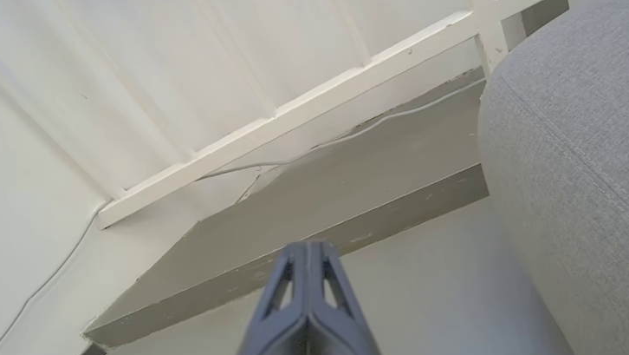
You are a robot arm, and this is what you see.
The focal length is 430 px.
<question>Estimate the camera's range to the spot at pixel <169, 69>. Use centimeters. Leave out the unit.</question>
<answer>96.2</answer>
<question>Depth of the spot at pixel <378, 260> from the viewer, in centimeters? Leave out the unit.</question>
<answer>73.8</answer>
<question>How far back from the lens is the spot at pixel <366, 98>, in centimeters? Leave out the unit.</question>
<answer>97.2</answer>
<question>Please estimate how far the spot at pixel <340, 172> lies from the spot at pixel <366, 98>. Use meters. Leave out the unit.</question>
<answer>0.194</answer>
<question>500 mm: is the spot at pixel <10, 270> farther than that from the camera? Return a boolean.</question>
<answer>True</answer>
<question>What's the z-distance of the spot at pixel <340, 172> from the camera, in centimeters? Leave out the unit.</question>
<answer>89.1</answer>
